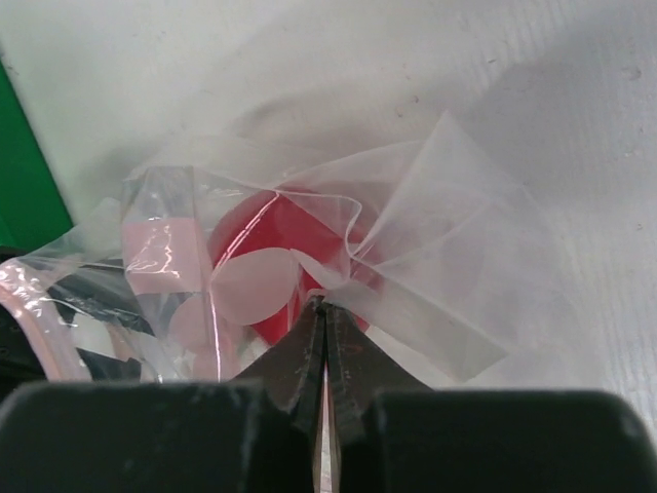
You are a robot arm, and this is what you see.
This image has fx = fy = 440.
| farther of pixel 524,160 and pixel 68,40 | pixel 68,40 |
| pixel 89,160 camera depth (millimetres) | 318 |
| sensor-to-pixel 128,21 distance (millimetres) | 242 |
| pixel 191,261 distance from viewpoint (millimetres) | 184 |
